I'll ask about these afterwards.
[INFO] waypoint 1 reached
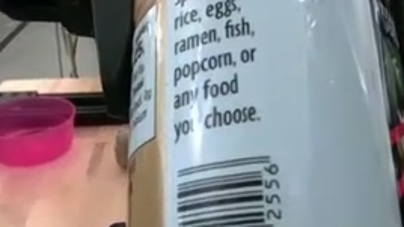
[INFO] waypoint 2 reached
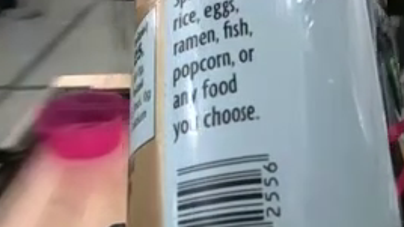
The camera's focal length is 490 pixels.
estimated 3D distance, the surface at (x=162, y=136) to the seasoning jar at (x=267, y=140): 2.0 centimeters.
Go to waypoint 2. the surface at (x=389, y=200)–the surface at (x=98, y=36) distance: 385.3 centimeters.
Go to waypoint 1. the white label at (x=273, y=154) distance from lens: 7.5 centimeters.
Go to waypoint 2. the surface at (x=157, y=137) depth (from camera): 8.9 centimeters.
